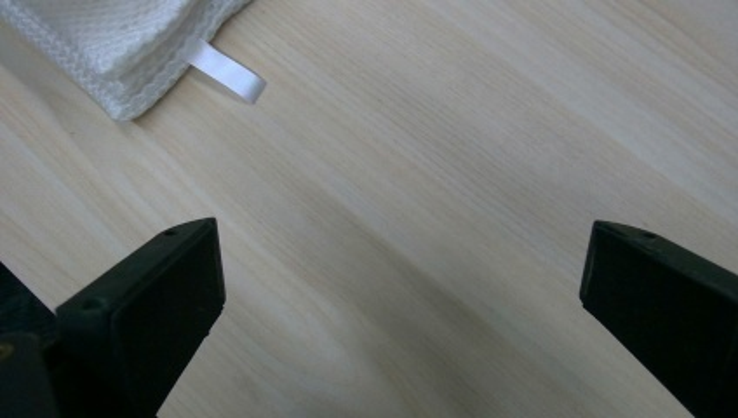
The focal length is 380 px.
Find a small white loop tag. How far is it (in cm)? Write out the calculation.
Location: (228, 74)
Edge pixels: (194, 49), (261, 94)
Size in pixels = sqrt((261 - 194)**2 + (94 - 49)**2) = 81 px
Actual size ~ 3.2 cm
Distance = focal length * actual size / size in pixels = 380 * 3.2 / 81 = 15.0 cm
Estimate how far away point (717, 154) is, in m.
0.134
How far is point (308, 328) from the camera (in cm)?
14.2
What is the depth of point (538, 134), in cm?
14.0
